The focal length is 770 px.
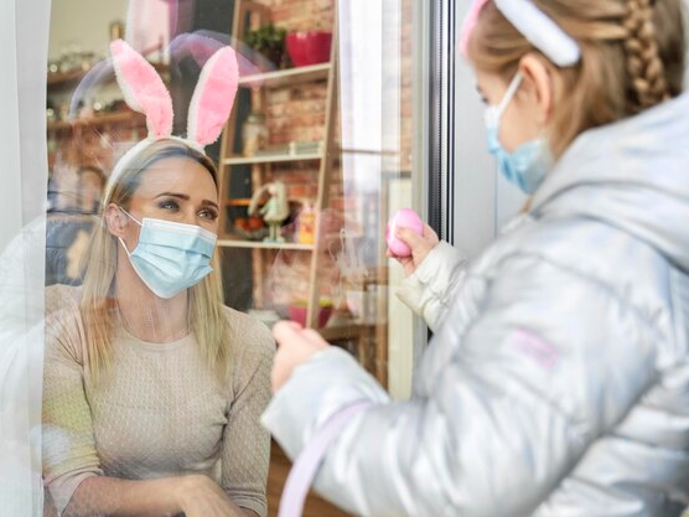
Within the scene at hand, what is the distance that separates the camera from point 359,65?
176cm

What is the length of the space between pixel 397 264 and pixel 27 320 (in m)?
0.79

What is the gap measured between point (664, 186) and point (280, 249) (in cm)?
93

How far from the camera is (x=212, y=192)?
1394 millimetres

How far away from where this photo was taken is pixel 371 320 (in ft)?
5.79

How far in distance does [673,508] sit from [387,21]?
121 centimetres

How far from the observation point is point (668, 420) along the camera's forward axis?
780 mm

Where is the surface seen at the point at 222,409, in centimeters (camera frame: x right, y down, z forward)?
(-22, 28, 142)

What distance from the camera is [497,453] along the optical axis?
0.71m

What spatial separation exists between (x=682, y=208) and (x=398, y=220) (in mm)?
747

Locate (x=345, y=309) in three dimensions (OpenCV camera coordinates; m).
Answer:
(0.00, 0.11, 1.75)

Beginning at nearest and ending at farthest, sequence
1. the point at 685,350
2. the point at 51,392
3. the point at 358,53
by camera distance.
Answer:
the point at 685,350, the point at 51,392, the point at 358,53

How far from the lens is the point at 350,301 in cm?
176

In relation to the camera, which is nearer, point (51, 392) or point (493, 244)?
point (493, 244)

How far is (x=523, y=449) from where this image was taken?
0.71 metres

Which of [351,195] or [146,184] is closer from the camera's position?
[146,184]

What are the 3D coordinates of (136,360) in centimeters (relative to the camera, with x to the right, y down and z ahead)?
(-36, 18, 135)

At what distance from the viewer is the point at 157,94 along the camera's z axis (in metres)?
1.31

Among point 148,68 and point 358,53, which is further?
point 358,53

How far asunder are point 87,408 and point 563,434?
0.87m

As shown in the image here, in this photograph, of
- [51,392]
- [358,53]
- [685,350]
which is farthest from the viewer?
[358,53]

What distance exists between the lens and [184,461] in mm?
1375

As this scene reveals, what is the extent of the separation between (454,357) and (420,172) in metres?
0.96
